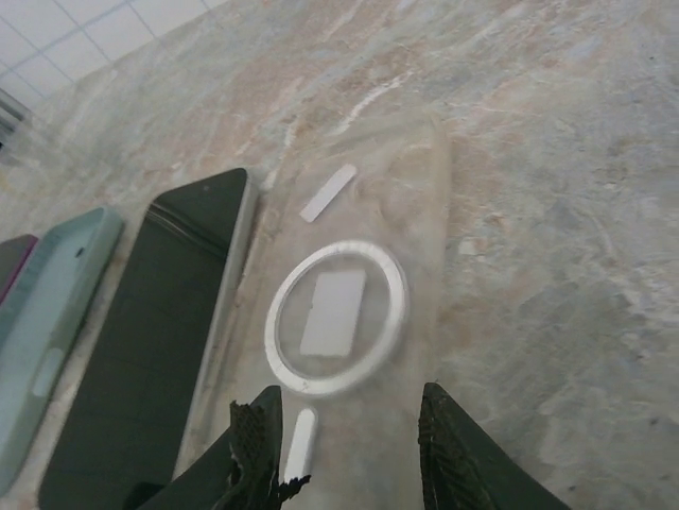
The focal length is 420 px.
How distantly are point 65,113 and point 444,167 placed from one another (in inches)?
17.63

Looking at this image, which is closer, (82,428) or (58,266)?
(82,428)

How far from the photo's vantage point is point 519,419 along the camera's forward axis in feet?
0.333

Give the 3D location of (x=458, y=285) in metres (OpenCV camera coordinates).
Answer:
(0.035, 0.009, 0.127)

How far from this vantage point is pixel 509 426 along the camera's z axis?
0.101m

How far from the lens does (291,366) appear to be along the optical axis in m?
0.140

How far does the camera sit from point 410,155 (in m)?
0.165

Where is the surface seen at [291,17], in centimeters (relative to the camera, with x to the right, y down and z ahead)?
(-3.7, -16.7, 29.0)

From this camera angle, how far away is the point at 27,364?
213mm

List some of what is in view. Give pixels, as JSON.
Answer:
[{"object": "clear phone case", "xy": [350, 308]}]

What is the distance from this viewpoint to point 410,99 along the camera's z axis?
0.602 feet

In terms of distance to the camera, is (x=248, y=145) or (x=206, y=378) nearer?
(x=206, y=378)

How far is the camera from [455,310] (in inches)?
4.85

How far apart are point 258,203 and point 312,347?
0.083 metres

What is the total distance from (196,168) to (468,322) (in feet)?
0.602

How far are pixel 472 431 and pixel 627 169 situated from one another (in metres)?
0.098

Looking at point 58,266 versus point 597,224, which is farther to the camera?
point 58,266

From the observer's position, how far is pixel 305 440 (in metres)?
0.124
